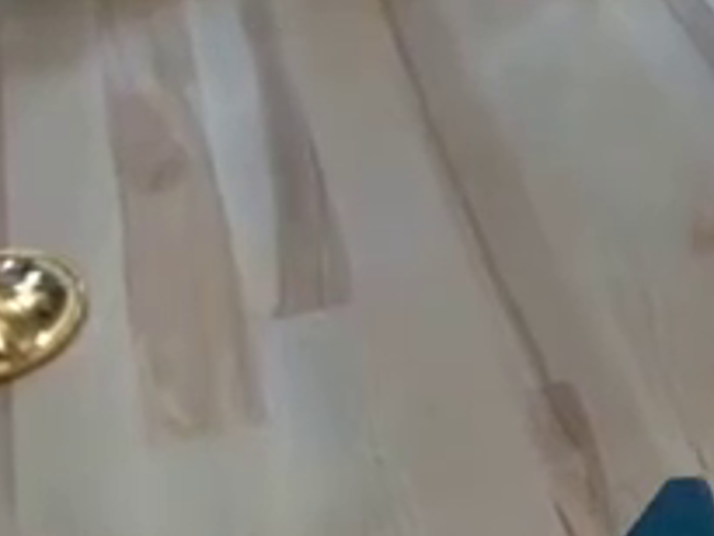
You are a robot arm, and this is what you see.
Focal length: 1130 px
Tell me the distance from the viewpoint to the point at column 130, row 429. ~43.8 cm
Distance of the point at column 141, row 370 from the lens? ~45.8 cm
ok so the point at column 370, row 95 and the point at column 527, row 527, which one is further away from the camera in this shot The point at column 370, row 95
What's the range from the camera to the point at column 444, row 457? ~41.0 cm
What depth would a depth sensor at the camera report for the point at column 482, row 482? ~40.0 cm
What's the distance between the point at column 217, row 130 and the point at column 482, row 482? ~23.4 cm
